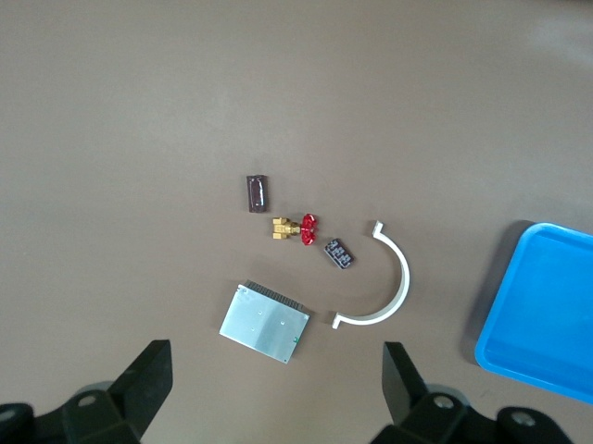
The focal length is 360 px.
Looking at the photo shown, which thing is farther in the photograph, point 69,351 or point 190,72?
point 69,351

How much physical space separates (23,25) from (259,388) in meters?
0.764

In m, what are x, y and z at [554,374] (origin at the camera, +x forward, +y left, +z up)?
(0.614, -0.440, -0.256)

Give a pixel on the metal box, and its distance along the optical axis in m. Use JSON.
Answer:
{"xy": [264, 324], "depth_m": 0.612}

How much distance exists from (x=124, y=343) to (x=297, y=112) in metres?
0.536

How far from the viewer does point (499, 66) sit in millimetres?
561

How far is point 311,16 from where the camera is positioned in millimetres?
574

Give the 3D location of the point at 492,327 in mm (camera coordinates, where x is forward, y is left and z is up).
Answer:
(584, -316, -167)

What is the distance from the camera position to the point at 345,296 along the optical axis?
63.2 centimetres

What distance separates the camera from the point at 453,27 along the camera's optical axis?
559 mm

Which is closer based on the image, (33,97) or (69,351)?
(33,97)

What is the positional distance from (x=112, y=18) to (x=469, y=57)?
591 millimetres

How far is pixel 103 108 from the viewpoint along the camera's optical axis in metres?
0.622

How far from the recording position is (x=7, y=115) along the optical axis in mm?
637

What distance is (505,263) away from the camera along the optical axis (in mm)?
601

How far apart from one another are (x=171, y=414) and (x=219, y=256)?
0.334 m

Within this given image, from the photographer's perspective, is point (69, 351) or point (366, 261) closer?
point (366, 261)

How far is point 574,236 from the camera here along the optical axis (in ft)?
1.829
